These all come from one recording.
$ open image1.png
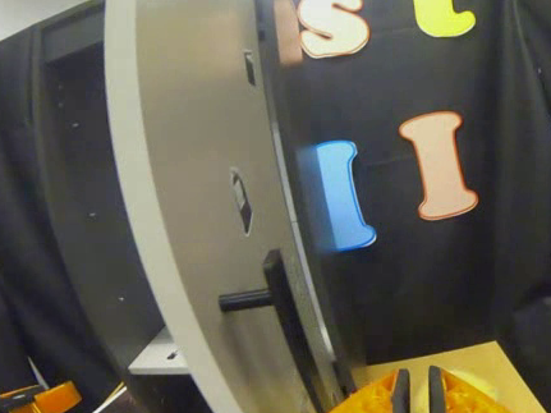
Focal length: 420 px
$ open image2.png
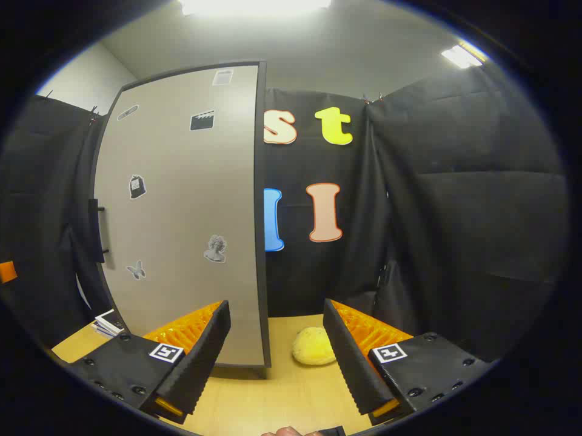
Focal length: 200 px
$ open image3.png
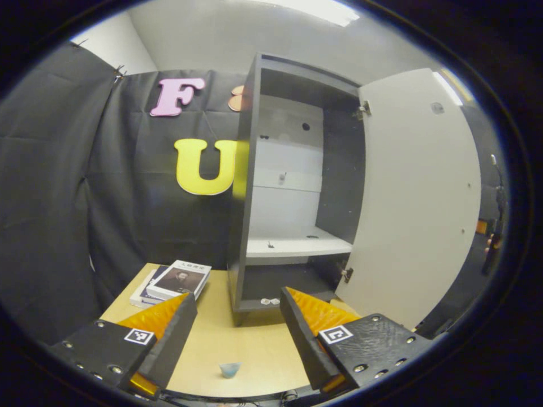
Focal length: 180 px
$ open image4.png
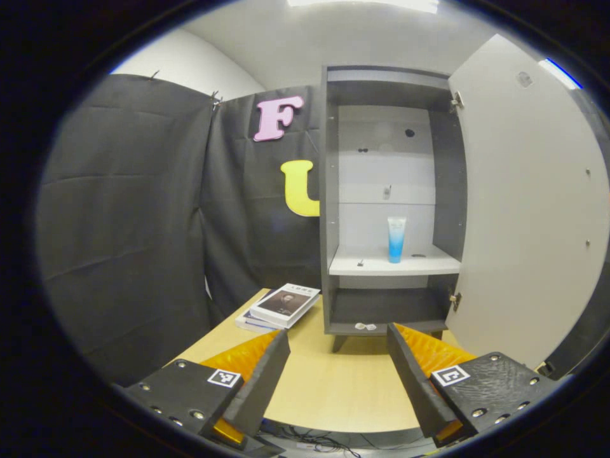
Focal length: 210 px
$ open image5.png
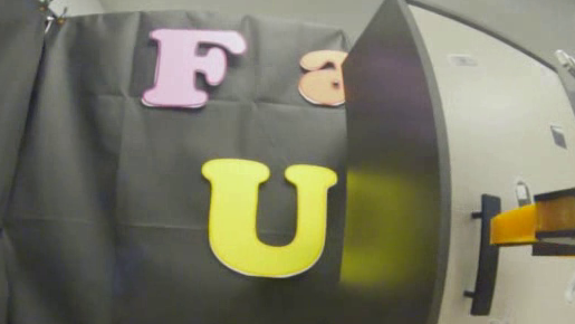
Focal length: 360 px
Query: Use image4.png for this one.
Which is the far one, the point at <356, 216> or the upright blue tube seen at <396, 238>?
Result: The point at <356, 216>.
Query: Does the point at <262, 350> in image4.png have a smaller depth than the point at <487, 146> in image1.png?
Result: Yes.
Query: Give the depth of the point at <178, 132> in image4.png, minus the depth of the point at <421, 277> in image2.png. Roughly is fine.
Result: 266mm.
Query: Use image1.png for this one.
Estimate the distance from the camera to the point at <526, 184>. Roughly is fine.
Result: Approximately 936mm.
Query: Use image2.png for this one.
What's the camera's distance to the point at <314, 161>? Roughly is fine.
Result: Approximately 1009mm.
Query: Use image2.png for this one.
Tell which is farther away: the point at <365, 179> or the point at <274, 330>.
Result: The point at <365, 179>.
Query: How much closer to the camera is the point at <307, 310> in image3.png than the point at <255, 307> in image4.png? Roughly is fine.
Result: 592mm.
